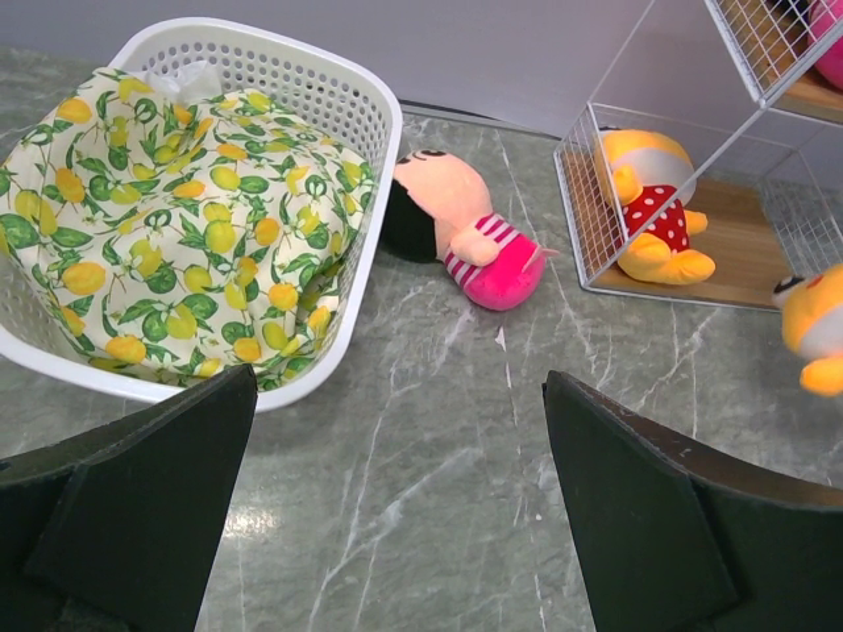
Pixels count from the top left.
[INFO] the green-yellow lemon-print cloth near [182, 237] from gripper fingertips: 10.5 inches
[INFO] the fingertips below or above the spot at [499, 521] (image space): above
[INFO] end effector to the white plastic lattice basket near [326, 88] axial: 16.1 inches
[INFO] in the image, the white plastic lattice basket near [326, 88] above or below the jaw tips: above
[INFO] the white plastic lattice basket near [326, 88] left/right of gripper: left
